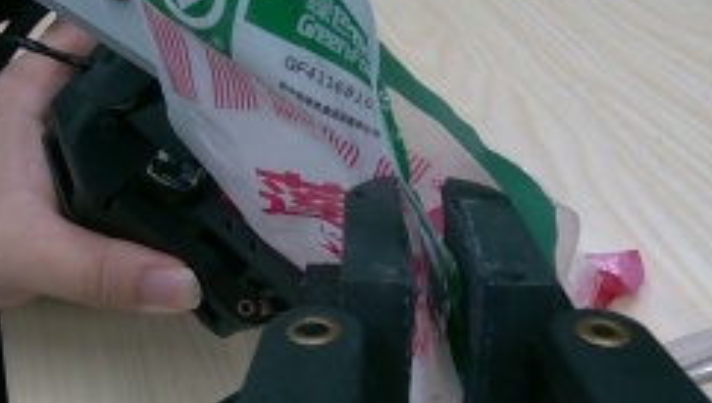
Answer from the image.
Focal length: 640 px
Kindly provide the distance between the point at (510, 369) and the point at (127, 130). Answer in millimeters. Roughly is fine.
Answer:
~139 mm
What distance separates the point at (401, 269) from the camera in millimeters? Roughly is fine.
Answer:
~79 mm
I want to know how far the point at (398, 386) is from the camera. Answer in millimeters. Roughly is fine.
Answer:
~78 mm
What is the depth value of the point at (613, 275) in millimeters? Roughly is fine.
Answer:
~240 mm
